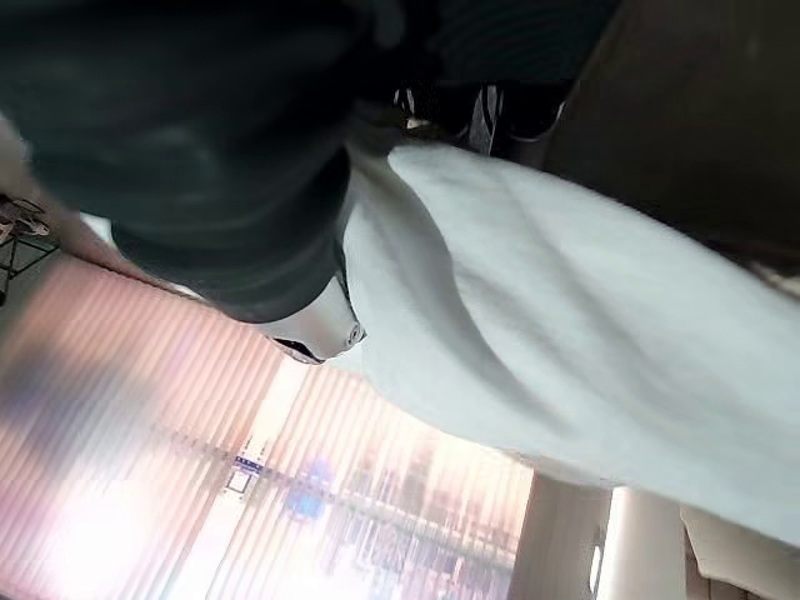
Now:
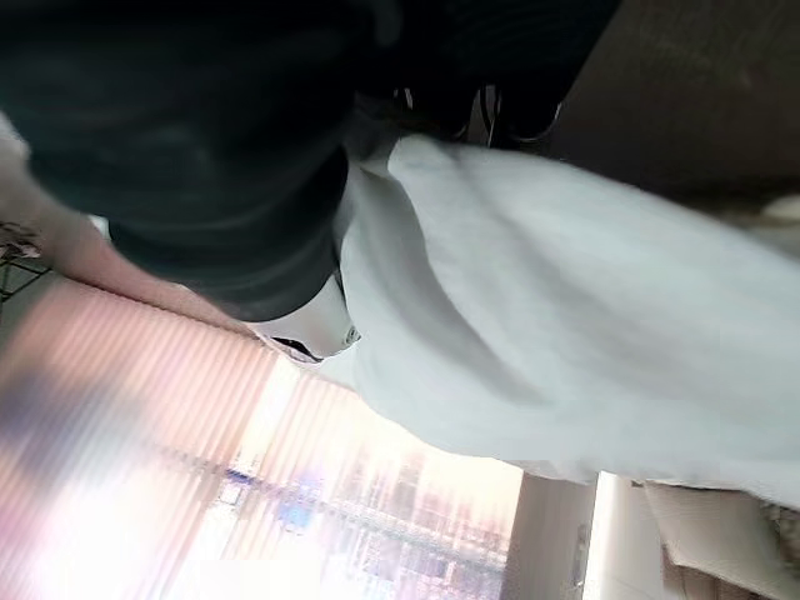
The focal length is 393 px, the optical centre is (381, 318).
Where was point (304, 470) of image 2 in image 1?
[314, 460]
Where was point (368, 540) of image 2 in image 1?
[376, 533]
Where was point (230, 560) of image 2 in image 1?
[237, 548]
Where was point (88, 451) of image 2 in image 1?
[95, 434]
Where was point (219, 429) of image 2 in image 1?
[229, 416]
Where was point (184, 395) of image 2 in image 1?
[194, 380]
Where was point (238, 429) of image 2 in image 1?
[248, 416]
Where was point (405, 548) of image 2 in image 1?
[414, 542]
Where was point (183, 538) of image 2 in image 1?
[190, 524]
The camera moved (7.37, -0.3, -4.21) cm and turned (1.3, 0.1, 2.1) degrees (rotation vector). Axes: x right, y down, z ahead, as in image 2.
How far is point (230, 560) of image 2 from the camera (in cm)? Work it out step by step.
In image 1: (237, 548)
Lens distortion: small
Corrected for the turn = (237, 548) rotated by (-1.3, -0.1, -2.1) degrees = (243, 566)
Shift in x = 243 − 230 = 13 px
Pixels from centre = 243 − 381 = -138 px
Depth = (focal length × move right − pixels from centre × move ahead) ÷ shift = (393 × 7.37 − (-138) × (-4.21)) ÷ 13 = (2896.41 − 580.98) ÷ 13 = 2315.43 ÷ 13 = 178.1 cm
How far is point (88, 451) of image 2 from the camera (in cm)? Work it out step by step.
In image 1: (95, 434)
Lens distortion: small
Corrected for the turn = (95, 434) rotated by (-1.3, -0.1, -2.1) degrees = (96, 454)
Shift in x = 96 − 88 = 8 px, too small to triangulate
Estimated depth ≈ 192.9 cm
